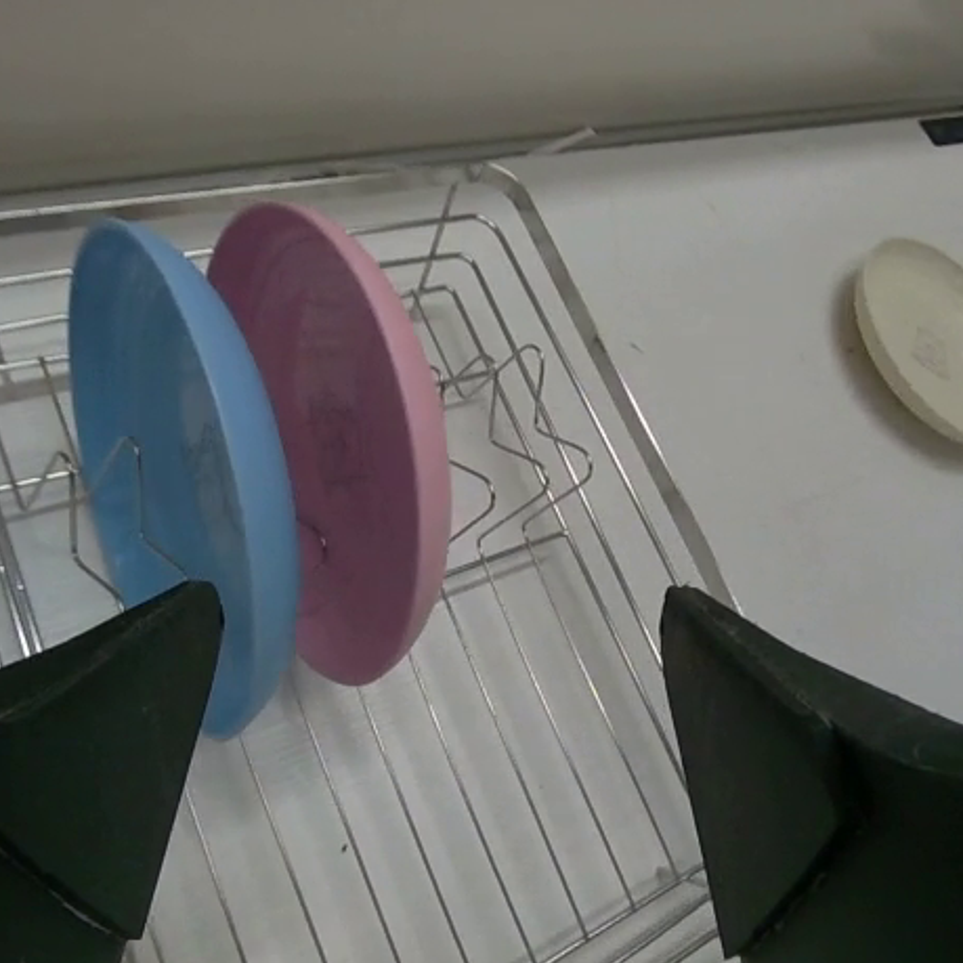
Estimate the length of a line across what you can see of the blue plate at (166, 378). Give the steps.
True size ≈ 17.3 cm
Edge pixels: (130, 224), (241, 726)
Apparent size = √((241 − 130)² + (726 − 224)²) = 514 px
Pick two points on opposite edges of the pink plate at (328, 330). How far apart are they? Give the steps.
True size ≈ 16.6 cm
Edge pixels: (292, 206), (400, 659)
Apparent size = √((400 − 292)² + (659 − 206)²) = 466 px
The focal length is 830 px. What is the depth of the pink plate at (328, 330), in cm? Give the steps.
Distance from the camera = focal length × true size / apparent size = 830 × 16.6 / 466 = 29.6 cm
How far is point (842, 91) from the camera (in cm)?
76.3
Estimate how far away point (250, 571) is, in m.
0.245
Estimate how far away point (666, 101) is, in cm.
66.0
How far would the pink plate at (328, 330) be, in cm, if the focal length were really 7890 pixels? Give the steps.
Distance from the camera = focal length × true size / apparent size = 7890 × 16.6 / 466 = 281.1 cm
